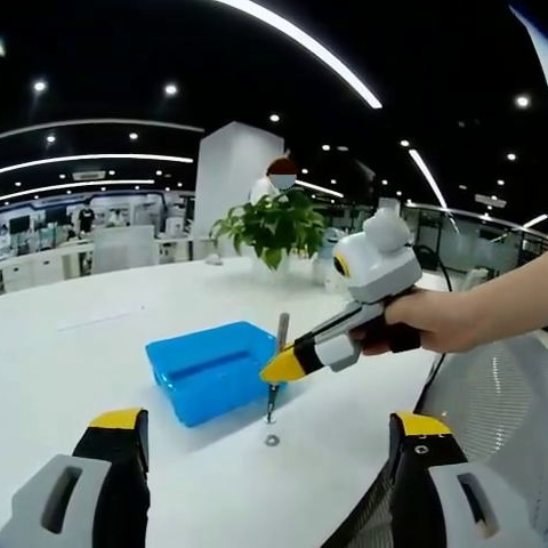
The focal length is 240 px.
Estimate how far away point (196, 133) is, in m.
3.217
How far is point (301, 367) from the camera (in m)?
0.212
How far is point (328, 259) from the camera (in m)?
0.840
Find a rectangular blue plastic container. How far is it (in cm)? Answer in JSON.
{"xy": [206, 370], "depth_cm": 32.8}
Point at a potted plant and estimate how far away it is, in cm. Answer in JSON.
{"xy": [282, 225], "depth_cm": 73.4}
